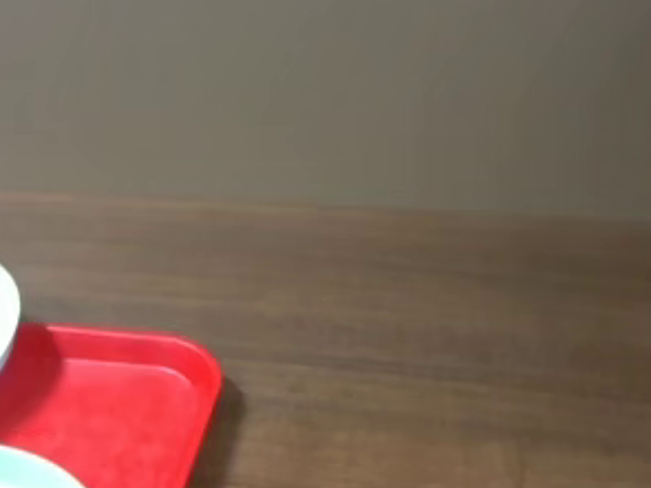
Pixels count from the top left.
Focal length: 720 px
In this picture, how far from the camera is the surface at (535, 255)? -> 0.541 meters
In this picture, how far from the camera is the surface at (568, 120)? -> 0.572 meters
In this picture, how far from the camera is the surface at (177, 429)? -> 0.365 meters
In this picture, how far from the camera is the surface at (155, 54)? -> 0.583 meters
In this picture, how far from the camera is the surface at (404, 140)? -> 0.594 meters
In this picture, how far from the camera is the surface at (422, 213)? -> 0.606 meters
